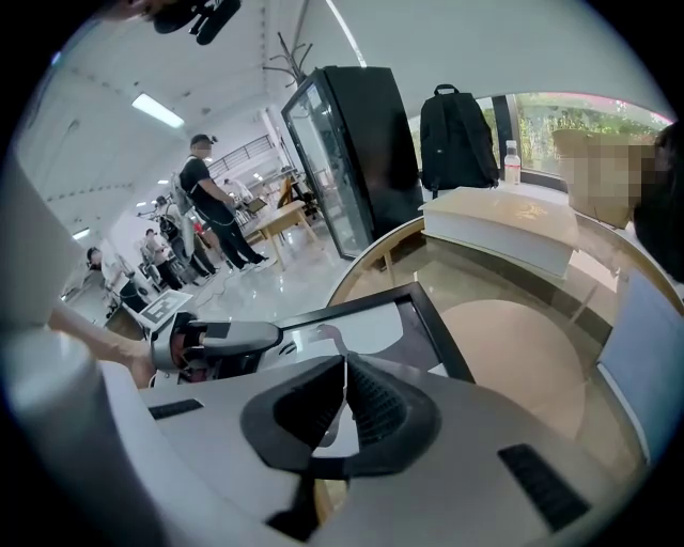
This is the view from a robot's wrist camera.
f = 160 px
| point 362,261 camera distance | 27 cm |
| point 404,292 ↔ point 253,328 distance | 16 cm |
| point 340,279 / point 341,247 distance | 95 cm |
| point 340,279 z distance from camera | 25 cm |
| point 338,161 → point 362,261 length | 67 cm |
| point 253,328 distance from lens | 15 cm |
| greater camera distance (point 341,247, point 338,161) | Point 341,247 |
